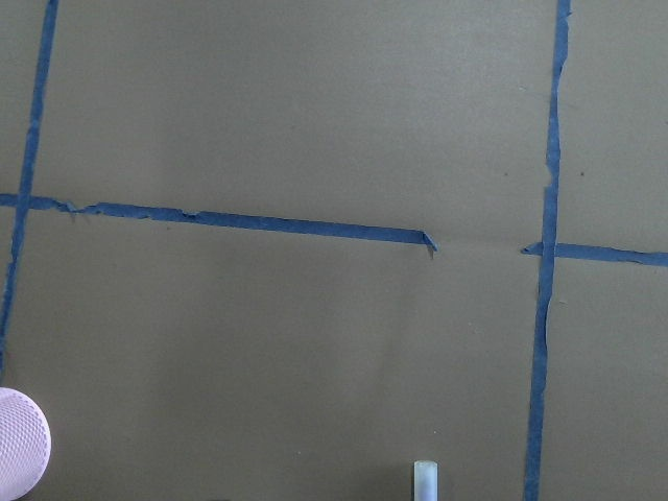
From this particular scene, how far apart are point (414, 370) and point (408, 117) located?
18.6 cm

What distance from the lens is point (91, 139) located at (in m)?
0.37

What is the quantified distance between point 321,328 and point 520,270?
149mm

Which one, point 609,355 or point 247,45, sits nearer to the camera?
point 609,355

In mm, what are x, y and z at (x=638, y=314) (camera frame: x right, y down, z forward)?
(215, 47, 342)

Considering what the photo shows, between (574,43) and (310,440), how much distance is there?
353 millimetres

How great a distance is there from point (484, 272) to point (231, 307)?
0.19 m

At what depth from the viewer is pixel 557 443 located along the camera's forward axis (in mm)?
336

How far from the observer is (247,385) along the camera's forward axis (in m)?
0.35

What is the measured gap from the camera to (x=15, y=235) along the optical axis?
36.9cm

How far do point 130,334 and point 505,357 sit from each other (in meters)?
0.27

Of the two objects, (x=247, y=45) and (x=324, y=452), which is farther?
(x=247, y=45)

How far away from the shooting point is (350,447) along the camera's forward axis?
0.34 metres

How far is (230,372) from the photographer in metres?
0.35

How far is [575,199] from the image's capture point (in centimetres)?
35.1

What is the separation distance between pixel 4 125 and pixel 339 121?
26.3 centimetres

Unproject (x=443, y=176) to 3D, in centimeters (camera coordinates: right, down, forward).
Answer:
(8.0, -5.3, 35.7)

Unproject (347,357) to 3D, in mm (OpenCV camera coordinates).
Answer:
(8, 79, 349)

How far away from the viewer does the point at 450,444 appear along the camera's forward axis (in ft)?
1.11

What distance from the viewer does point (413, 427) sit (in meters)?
0.34
